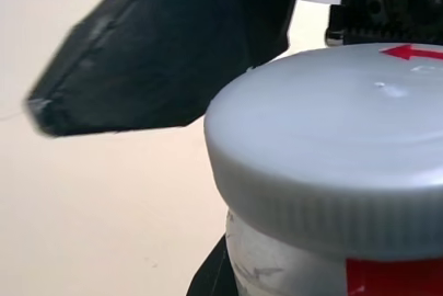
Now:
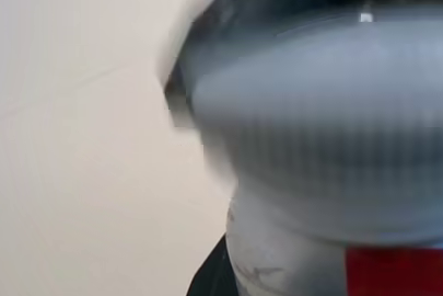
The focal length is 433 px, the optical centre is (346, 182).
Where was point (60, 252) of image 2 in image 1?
[68, 247]
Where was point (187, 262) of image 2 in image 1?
[191, 260]
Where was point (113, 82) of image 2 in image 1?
hidden
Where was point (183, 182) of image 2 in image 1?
[190, 181]
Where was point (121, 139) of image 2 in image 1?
[132, 138]
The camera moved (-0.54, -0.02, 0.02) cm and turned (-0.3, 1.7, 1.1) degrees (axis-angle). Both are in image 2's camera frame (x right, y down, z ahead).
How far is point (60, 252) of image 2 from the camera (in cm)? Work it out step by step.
In image 1: (68, 247)
Lens distortion: too large to triangulate
Estimated depth ~ 25.8 cm
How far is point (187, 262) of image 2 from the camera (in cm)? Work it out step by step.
In image 1: (191, 260)
Lens distortion: small
Without the rotation = (191, 260) rotated by (0.3, -1.7, -1.1) degrees = (178, 262)
Parallax in x = 178 - 187 = -9 px, too small to triangulate
Estimated depth ~ 25.8 cm
